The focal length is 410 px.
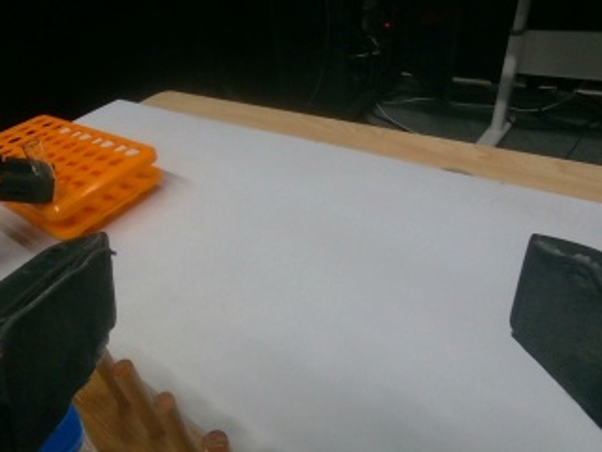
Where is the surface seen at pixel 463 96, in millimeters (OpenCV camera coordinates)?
(775, -618, 2016)

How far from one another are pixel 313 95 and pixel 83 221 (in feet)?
4.616

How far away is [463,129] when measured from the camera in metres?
1.788

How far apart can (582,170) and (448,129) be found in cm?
146.9

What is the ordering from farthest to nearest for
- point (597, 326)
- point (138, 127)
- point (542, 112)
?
point (542, 112), point (138, 127), point (597, 326)

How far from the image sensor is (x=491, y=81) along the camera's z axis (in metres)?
2.017

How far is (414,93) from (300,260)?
1996mm

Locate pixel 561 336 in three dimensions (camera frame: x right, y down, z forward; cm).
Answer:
(4.7, 2.0, 7.8)

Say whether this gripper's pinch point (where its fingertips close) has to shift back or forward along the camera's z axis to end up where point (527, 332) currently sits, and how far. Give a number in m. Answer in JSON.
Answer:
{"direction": "back", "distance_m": 0.028}

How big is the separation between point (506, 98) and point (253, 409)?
164.6 cm

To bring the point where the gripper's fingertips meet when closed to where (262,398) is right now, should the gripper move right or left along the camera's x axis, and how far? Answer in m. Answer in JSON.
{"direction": "left", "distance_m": 0.023}

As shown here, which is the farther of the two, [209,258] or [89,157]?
[89,157]

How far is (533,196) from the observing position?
14.36 inches

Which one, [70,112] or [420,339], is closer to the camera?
[420,339]

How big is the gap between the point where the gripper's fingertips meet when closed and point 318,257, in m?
0.219

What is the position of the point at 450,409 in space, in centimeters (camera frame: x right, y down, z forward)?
(8.1, 10.1, 22.9)

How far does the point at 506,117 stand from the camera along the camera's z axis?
5.644ft

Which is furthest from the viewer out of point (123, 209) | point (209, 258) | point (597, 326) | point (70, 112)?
point (70, 112)

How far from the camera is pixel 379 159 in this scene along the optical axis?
438 millimetres

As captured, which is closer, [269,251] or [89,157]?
[269,251]

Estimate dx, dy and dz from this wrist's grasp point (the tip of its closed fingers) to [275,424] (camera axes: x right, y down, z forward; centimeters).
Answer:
(-1.5, 10.4, 11.6)

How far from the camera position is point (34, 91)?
105.5cm

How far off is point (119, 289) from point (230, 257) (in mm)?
94

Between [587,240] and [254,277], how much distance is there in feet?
0.826

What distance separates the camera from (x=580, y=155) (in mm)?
1514

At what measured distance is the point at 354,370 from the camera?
251 mm

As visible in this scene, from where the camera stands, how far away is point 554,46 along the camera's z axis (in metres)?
1.435
